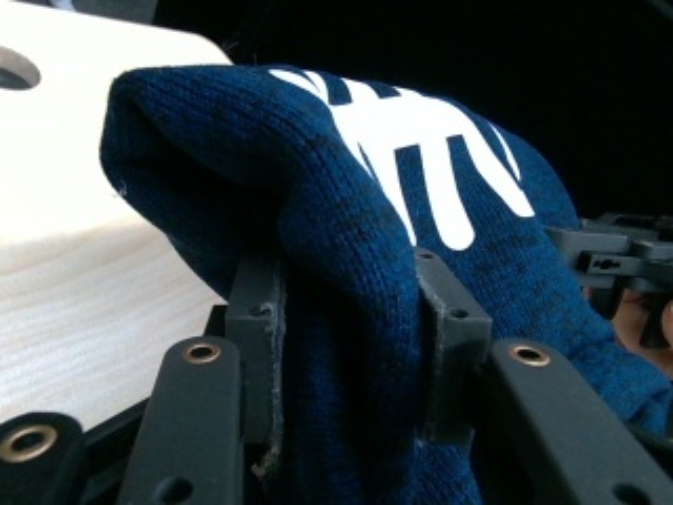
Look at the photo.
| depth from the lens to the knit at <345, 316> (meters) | 0.085 |
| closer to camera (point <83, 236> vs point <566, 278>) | point <566, 278> |
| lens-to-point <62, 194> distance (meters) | 0.263 |
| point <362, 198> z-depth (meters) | 0.081 |
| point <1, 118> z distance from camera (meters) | 0.269 |
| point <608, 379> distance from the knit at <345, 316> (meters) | 0.137 |
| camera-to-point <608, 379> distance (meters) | 0.175 |
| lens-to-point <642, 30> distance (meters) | 0.995 |
